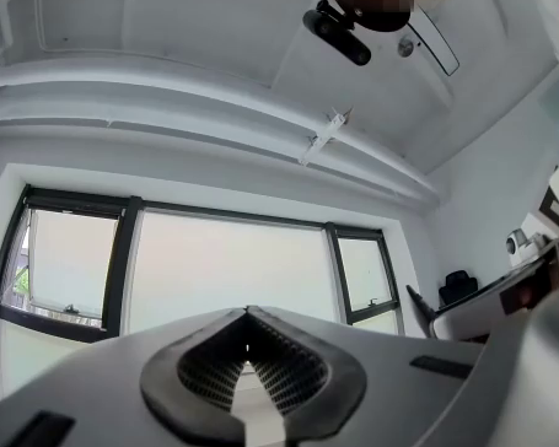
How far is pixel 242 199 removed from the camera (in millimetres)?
1225

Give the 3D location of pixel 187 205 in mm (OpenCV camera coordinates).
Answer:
(-649, -126, 1201)

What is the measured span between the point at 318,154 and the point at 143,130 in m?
1.119

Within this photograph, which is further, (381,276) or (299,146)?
(381,276)

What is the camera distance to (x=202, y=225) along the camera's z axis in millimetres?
1261

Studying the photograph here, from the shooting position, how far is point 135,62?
19.73 inches

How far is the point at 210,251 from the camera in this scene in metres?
1.217

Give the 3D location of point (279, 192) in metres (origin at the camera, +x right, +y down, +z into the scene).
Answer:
(0.003, -0.219, 1.290)

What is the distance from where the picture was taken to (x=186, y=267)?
1.086 metres

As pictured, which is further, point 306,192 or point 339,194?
point 339,194

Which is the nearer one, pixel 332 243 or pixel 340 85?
pixel 332 243

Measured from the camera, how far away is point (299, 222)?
1.661 metres

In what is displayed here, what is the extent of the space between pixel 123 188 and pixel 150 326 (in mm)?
869

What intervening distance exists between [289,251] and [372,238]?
116.6 cm

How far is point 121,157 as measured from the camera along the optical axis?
2.631ft

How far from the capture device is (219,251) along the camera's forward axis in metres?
1.251

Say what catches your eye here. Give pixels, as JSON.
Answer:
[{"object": "big window", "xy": [219, 268]}]

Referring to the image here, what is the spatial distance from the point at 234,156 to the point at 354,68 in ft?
6.113
